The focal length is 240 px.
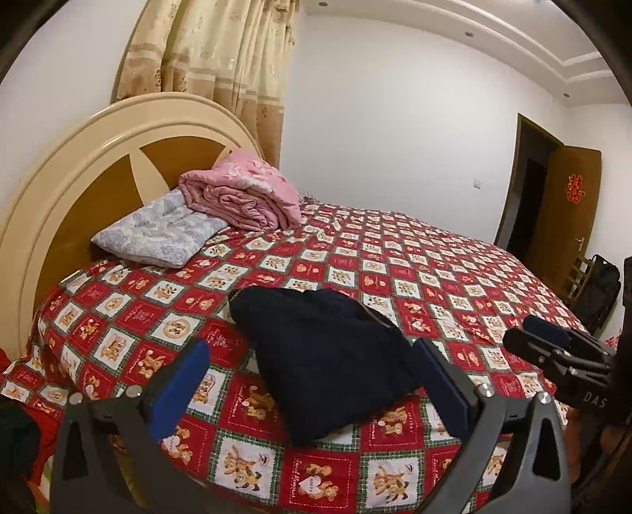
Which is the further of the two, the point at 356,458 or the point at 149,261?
the point at 149,261

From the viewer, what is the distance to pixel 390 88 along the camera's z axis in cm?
173.2

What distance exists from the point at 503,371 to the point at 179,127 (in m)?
1.27

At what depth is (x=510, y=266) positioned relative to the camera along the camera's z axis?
3.211 ft

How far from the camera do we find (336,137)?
79.38 inches

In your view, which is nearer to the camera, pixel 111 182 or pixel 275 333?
pixel 275 333

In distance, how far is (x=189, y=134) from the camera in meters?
0.81

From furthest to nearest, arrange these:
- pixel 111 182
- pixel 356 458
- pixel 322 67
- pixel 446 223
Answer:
1. pixel 446 223
2. pixel 322 67
3. pixel 111 182
4. pixel 356 458

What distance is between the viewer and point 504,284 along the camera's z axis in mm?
768

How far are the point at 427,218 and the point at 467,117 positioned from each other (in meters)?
1.22

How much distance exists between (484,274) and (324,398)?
0.96 m

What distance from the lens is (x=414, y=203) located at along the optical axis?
7.163ft

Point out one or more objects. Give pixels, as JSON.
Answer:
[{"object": "headboard", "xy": [79, 190]}]

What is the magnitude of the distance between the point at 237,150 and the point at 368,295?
107.3 cm

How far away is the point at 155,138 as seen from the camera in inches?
25.26

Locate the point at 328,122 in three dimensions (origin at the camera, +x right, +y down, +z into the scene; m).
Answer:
(0.179, -1.382, 1.960)

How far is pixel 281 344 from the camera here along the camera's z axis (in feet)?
1.01

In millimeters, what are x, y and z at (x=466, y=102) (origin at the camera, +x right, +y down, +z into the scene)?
(1602, -1694, 1615)
